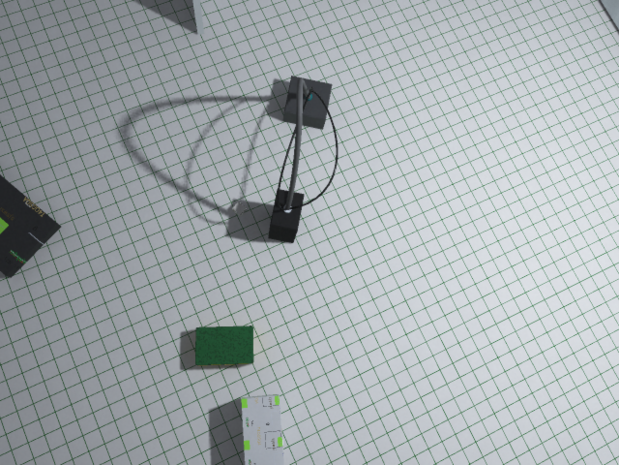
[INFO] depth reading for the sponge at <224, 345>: 1066 mm.
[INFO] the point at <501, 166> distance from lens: 1251 mm.
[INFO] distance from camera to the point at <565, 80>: 1318 mm.
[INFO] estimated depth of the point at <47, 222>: 1098 mm.
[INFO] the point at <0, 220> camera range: 1090 mm.
